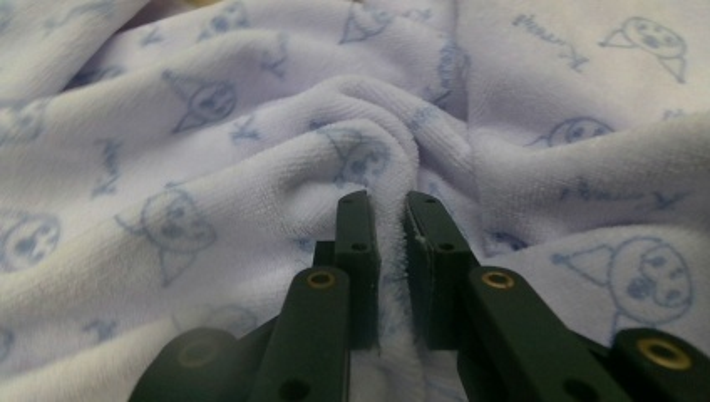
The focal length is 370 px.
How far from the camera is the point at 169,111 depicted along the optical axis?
159mm

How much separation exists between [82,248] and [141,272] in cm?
1.9

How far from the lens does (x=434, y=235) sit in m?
0.08

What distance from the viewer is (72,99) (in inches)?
6.00

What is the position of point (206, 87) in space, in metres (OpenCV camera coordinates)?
(-0.065, -0.050, 0.161)

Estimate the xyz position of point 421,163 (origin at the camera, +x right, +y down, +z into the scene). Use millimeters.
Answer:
(25, -14, 139)

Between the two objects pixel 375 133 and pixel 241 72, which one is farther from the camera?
pixel 241 72

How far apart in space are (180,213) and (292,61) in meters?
0.09

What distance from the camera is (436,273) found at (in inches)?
3.07

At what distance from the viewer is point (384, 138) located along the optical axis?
4.99 inches

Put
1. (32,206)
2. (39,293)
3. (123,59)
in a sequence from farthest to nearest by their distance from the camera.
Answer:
(123,59) → (32,206) → (39,293)

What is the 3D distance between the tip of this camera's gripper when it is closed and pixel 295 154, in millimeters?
37

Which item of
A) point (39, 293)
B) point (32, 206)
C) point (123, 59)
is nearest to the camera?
point (39, 293)

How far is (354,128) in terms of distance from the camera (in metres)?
0.13

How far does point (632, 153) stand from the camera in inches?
3.76

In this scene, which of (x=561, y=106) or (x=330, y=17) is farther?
(x=330, y=17)

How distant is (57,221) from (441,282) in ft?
0.51

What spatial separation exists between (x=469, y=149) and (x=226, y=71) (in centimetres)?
11.1

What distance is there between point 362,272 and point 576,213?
7.1 centimetres

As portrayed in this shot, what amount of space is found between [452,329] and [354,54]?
131mm

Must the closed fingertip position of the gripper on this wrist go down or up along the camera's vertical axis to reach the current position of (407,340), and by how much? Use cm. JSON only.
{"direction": "down", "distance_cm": 2.9}

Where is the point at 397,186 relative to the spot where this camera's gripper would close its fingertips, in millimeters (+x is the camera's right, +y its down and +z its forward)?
(5, -11, 6)

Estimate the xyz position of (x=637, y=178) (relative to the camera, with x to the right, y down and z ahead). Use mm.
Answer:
(75, -6, 96)

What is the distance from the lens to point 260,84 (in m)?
0.17

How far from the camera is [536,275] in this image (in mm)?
103

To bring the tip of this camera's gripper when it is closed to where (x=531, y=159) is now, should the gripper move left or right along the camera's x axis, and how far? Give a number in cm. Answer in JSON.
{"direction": "right", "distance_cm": 4.5}
